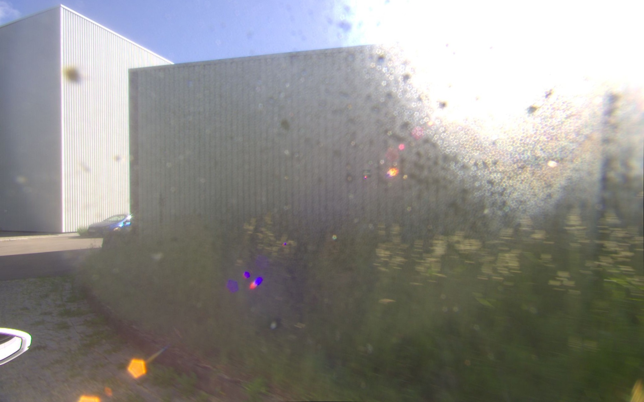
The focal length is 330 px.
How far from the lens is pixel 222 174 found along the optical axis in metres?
9.17

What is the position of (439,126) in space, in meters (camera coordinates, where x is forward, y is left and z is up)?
(7.10, -2.52, 1.67)

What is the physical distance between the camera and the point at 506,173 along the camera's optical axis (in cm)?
666

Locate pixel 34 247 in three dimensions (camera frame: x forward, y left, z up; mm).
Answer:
(13263, 11589, -1563)

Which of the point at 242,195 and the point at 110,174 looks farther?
the point at 110,174

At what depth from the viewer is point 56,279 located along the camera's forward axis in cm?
714

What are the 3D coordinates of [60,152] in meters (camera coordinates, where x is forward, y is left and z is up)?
(21.72, 17.25, 3.47)

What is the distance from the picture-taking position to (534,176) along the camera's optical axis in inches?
255

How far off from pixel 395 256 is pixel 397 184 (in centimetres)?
293

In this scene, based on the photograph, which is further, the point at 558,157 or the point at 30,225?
the point at 30,225

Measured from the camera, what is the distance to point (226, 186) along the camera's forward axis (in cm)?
908

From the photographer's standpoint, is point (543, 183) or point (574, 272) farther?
point (543, 183)

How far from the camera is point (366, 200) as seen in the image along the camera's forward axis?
25.2 feet

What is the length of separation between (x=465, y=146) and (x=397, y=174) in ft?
4.89

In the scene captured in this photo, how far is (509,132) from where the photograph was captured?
6596 mm

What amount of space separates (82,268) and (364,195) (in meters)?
7.17

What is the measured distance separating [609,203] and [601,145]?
1.03 metres

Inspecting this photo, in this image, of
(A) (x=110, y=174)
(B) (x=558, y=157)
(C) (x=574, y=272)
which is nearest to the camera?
(C) (x=574, y=272)

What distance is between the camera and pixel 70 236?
19.1m

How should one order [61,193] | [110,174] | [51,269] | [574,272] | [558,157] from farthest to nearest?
[110,174] > [61,193] > [51,269] > [558,157] > [574,272]

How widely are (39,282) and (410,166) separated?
8.20 meters

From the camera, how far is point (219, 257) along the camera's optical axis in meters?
4.24

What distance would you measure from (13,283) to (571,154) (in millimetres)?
11308
